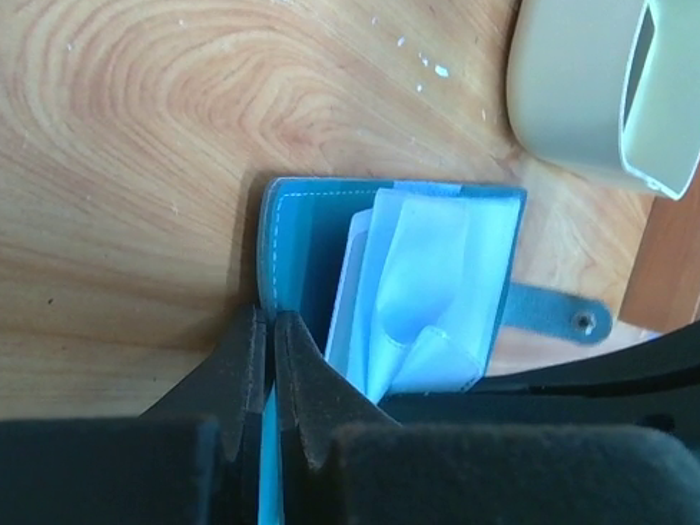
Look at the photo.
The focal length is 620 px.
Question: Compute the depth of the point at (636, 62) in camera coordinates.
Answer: 0.349 metres

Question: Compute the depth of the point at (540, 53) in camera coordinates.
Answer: 0.217 metres

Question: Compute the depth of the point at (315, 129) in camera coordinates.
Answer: 0.153 metres

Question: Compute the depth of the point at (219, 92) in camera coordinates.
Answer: 0.125 metres

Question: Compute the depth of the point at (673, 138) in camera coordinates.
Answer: 0.351 metres

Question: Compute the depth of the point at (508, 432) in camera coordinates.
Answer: 0.038 metres

